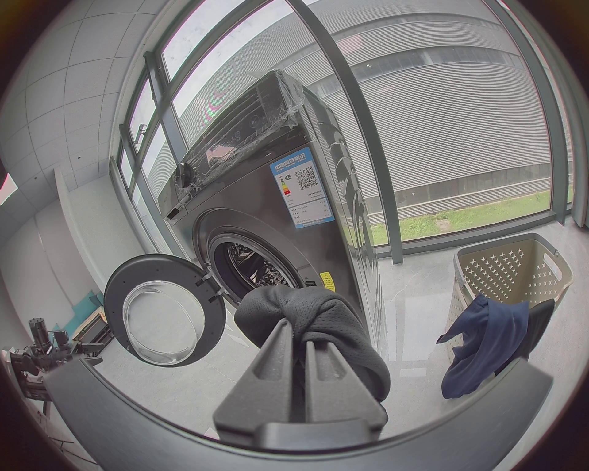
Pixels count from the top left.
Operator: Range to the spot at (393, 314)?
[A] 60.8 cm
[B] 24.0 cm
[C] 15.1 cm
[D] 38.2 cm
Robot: [A] 60.8 cm
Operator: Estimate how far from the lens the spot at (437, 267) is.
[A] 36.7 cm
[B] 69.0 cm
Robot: [B] 69.0 cm
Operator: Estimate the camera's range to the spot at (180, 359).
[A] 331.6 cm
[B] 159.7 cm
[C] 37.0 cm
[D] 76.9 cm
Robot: [C] 37.0 cm
